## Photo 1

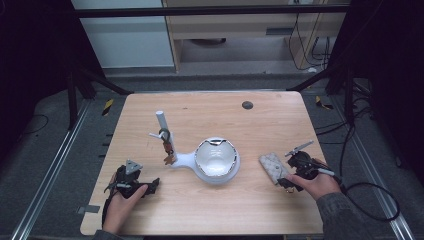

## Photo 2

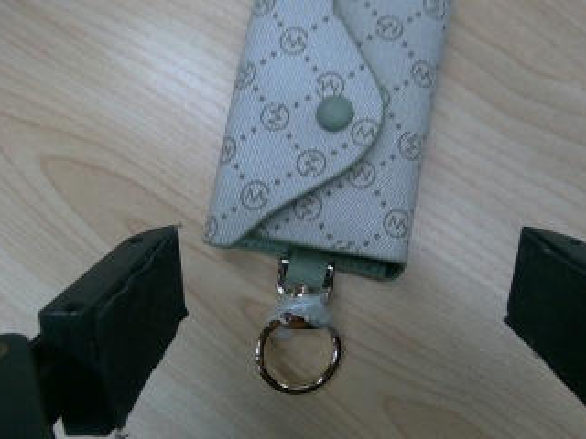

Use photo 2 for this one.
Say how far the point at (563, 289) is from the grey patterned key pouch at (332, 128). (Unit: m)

0.070 m

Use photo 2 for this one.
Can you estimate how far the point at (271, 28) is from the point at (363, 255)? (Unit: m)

0.075 m

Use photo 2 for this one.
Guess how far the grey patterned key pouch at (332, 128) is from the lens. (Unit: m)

0.115 m

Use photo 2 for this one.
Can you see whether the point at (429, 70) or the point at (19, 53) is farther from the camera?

the point at (19, 53)

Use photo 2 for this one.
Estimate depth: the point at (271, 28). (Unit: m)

0.122 m

